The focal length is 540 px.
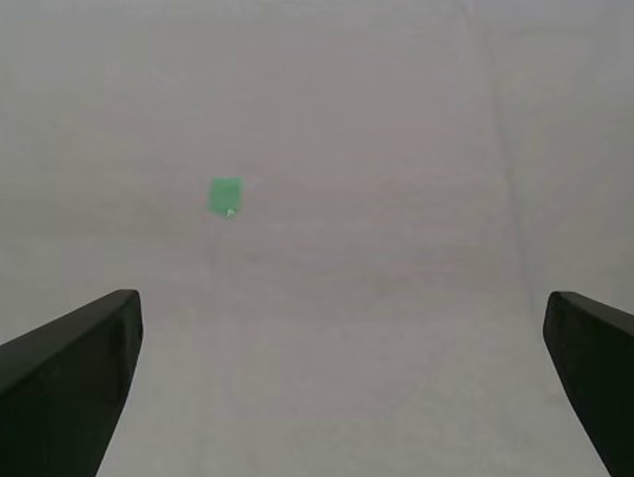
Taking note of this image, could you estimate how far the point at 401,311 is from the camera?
0.969 feet

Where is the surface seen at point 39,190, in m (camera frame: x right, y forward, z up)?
(-0.175, 0.332, 0.031)

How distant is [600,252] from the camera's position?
1.019 ft

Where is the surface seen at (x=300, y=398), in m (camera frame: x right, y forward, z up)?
(-0.009, 0.275, -0.081)

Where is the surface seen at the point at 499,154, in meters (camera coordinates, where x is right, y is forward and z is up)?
(0.113, 0.340, 0.052)

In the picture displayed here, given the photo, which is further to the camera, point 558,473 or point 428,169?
point 428,169

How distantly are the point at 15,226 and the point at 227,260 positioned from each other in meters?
0.134

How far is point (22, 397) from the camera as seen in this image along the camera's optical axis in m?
0.066

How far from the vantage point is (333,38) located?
0.388 meters

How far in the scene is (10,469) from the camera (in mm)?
65

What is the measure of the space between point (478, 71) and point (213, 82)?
7.16 inches

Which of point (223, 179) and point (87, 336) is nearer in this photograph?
point (87, 336)

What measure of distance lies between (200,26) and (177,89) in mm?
62

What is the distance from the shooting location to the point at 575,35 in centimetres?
38.5

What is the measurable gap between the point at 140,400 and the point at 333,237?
0.136 m

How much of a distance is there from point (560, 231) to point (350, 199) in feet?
0.399

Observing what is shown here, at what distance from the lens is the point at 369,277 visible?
304 mm

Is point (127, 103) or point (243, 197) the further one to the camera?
point (127, 103)

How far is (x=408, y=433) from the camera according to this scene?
0.877ft

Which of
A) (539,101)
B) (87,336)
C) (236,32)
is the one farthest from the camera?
(236,32)

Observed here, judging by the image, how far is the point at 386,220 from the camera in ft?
1.051

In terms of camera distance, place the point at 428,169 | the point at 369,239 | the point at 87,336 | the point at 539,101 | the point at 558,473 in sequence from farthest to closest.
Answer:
the point at 539,101
the point at 428,169
the point at 369,239
the point at 558,473
the point at 87,336

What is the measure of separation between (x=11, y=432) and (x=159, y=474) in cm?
21.7
